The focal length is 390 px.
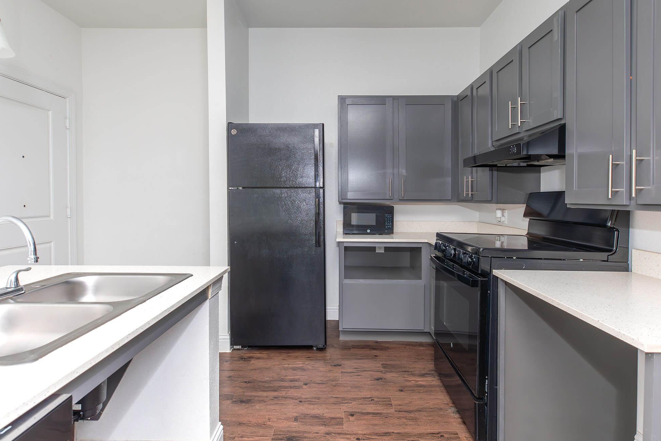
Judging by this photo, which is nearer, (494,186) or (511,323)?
(511,323)

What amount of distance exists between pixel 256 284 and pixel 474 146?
6.30 ft

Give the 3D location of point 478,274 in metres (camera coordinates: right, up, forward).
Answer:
(0.72, -0.26, 1.91)

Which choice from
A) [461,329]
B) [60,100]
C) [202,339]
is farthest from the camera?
[60,100]

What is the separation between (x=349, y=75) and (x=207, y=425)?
119 inches

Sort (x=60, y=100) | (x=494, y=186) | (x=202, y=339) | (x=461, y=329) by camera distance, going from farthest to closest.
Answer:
(x=60, y=100)
(x=494, y=186)
(x=461, y=329)
(x=202, y=339)

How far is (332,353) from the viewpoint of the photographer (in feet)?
9.86

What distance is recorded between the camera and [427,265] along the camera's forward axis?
308 centimetres

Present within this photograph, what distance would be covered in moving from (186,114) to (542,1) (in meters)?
2.97

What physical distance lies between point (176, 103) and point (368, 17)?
1.90 m

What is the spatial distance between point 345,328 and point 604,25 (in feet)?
8.17

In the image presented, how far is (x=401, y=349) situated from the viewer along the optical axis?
3.06 metres

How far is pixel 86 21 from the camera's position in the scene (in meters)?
3.49

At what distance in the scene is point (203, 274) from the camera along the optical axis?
168 cm

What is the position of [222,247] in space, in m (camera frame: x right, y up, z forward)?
(-0.84, -0.21, 3.08)

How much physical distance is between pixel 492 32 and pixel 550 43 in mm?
1665

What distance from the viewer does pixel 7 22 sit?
285 cm

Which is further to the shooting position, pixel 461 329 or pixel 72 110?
pixel 72 110

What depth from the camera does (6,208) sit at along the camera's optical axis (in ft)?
9.48

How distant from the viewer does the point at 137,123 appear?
144 inches

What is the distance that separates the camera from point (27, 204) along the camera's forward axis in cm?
307

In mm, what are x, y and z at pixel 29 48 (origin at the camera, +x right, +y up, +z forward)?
(-2298, 1318, 3044)

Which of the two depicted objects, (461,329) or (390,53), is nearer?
(461,329)
